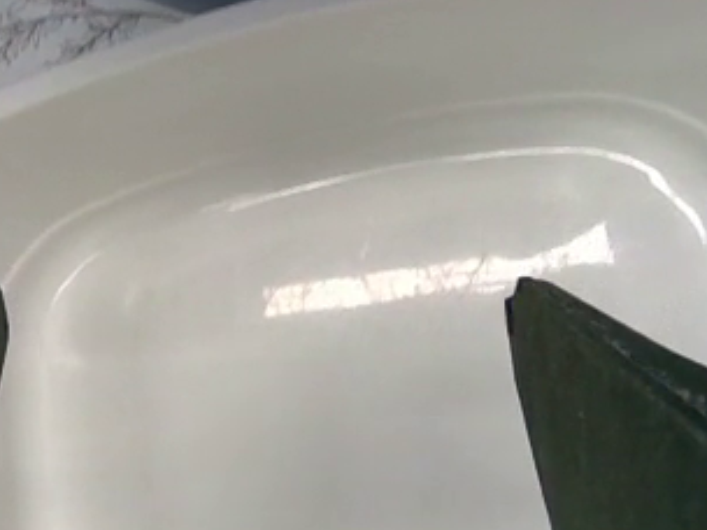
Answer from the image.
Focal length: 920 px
Operator: does the camera sit more than 12 centimeters from point x=36, y=440
Robot: Yes
Operator: What's the distance from my viewpoint to point x=424, y=480 (cm)? Just the number.
Robot: 28.3
Operator: Work out whether point x=650, y=407 or point x=436, y=180 is the more distant one.
Robot: point x=436, y=180
Operator: Does point x=80, y=349 sit beyond the 21 centimeters mark from the camera?
Robot: Yes
Operator: If I'm looking through this camera, how far away is point x=268, y=133 (cm)? Just the number.
Robot: 27.4
Operator: what depth is point x=170, y=314 at
Measure in cm. Just the number.
Robot: 29.6
